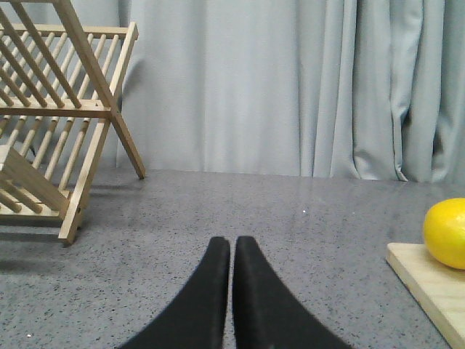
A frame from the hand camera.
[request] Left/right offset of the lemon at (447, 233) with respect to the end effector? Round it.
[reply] right by 19 centimetres
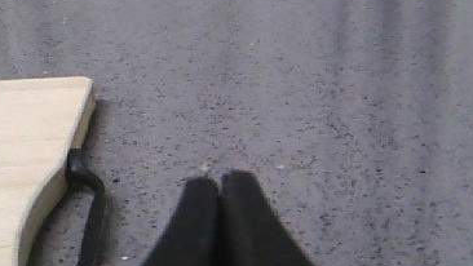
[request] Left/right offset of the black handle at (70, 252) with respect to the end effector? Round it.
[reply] left by 6 centimetres
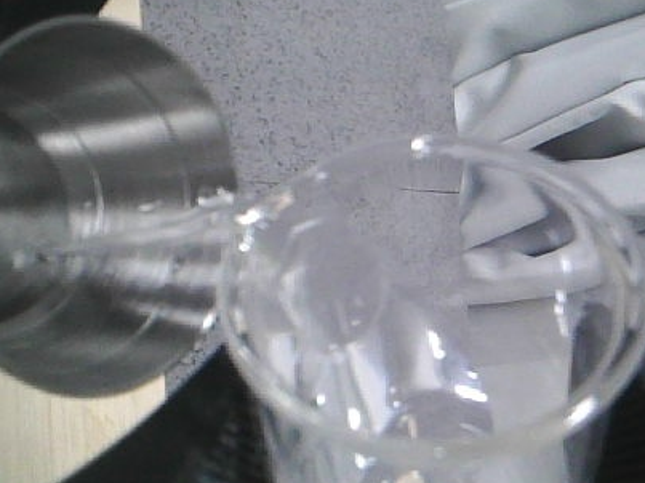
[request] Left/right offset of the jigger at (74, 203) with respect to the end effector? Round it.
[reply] left by 6 centimetres
